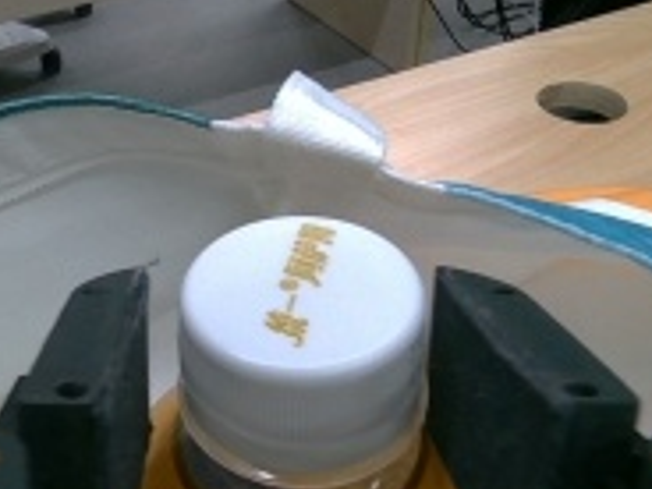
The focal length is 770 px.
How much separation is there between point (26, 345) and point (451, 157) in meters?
0.286

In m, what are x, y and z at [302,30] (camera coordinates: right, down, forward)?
(-0.068, -0.547, 2.017)

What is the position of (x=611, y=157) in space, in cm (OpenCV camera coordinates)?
(14.7, -4.5, 43.3)

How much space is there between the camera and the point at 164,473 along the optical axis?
0.094 m

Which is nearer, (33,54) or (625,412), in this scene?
(625,412)

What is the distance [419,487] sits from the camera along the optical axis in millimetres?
94

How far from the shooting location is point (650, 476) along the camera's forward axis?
0.069 metres

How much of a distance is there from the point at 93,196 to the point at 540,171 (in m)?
0.288

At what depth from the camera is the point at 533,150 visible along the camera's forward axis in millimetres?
437

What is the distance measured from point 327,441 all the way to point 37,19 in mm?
2171

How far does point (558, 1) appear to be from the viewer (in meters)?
1.535

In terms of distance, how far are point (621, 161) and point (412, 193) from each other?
0.308 m

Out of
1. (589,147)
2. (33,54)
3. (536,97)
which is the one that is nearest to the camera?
(589,147)

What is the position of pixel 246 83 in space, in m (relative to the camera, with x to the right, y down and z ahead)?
(-0.190, -0.369, 1.788)

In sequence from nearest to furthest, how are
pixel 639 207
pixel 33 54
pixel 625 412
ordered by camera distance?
1. pixel 625 412
2. pixel 639 207
3. pixel 33 54

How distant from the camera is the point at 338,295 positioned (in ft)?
0.275

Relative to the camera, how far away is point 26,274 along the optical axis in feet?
0.623

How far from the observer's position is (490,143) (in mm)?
443

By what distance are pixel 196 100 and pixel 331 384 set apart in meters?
1.708

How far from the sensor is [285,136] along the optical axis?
160 millimetres

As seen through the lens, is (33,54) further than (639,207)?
Yes

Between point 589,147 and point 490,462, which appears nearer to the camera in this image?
point 490,462
